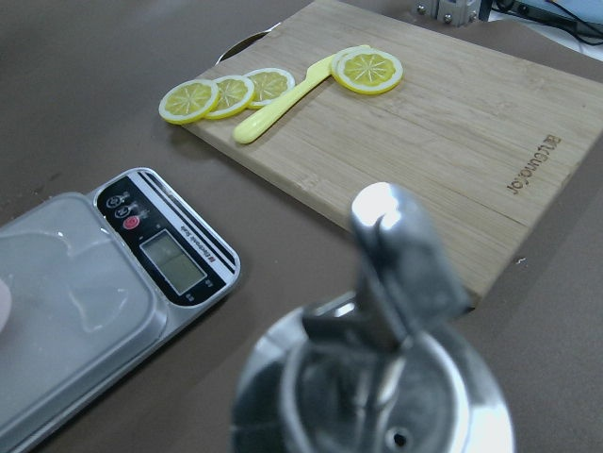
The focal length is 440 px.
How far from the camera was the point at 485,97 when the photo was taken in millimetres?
362

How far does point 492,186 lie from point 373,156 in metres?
0.088

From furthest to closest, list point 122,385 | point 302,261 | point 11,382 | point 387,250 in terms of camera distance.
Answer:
point 302,261, point 122,385, point 11,382, point 387,250

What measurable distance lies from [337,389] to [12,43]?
62.1 cm

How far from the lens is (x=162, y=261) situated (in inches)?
11.45

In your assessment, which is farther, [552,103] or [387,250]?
[552,103]

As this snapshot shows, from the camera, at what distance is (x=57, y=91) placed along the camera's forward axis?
0.476 m

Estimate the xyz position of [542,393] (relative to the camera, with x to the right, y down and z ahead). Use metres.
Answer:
(0.129, 0.090, 0.234)

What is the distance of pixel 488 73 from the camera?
383 millimetres

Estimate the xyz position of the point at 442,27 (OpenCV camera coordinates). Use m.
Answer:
(0.146, -0.206, 0.455)

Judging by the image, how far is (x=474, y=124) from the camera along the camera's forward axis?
1.131ft

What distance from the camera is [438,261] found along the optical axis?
0.213m

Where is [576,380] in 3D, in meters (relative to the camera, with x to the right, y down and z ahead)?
(0.149, 0.085, 0.236)

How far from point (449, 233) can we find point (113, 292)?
213 mm

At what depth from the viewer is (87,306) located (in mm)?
256

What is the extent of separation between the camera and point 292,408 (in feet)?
0.598

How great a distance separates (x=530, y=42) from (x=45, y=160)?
474 mm

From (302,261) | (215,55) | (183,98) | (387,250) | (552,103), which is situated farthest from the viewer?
(215,55)

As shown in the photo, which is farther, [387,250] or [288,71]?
[288,71]

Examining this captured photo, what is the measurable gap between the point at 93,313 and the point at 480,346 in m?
0.225

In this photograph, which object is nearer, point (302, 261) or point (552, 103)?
point (302, 261)

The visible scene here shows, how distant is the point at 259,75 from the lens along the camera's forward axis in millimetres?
411

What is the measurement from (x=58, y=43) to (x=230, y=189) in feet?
1.205
